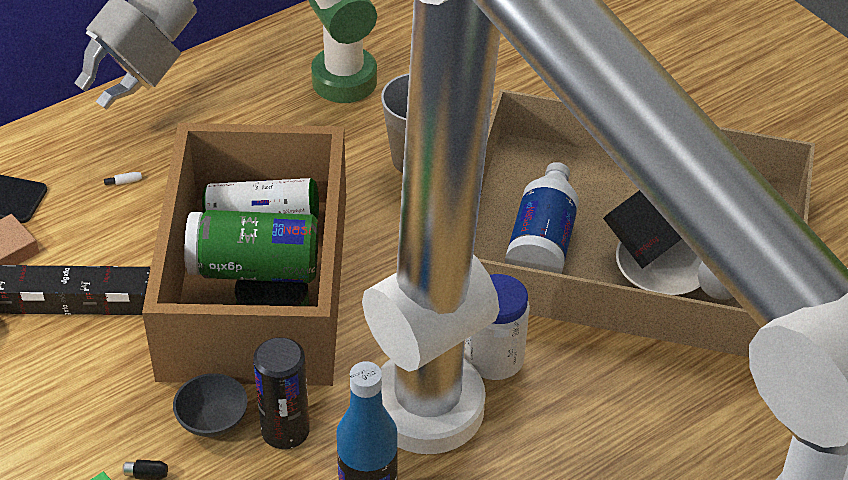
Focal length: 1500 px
**Is the spot at pixel [453, 213] or is the bowl at [210, 404] the farther one from the camera?**
The bowl at [210, 404]

**How far back from the lens is the plug at [145, 469] (feet)?**
5.2 ft

**Which of the two, the spot at pixel [415, 317] or the bottle at [544, 222], is further from the camera?**
The bottle at [544, 222]

**Depth to the spot at pixel [657, 320], please. Give it in feet.**
5.6 ft

**Estimate how far from the lens the spot at pixel [605, 240] is. Give it in feet.**
6.0 ft

**Report the point-to-point distance between the can at [264, 196] and the bowl at [210, 404]. Give it in feet.**
0.9 ft

